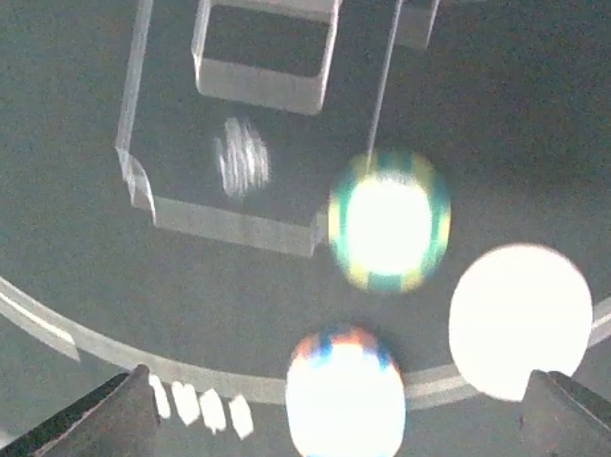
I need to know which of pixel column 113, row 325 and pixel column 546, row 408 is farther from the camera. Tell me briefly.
pixel column 113, row 325

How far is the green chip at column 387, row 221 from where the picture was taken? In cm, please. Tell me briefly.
Depth: 17.1 cm.

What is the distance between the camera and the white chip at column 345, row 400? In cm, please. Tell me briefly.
That's 17.4 cm.

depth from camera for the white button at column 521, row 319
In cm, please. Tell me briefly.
Approximately 17.7 cm.

